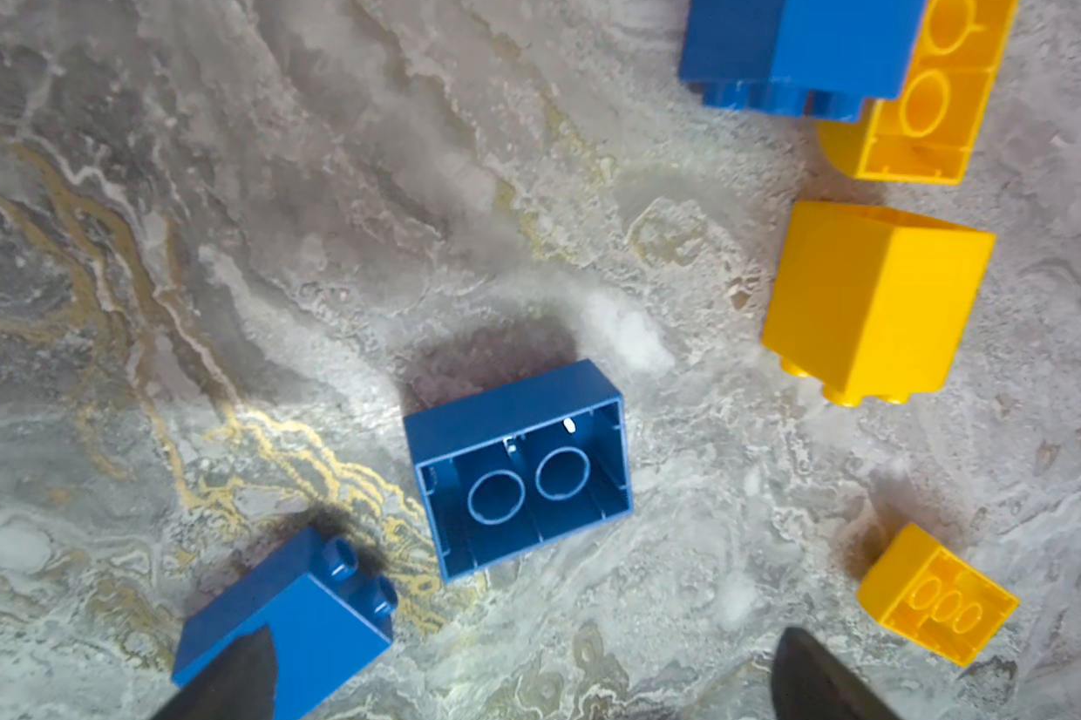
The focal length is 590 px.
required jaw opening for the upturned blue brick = 5.0 centimetres
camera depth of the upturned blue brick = 13.9 centimetres
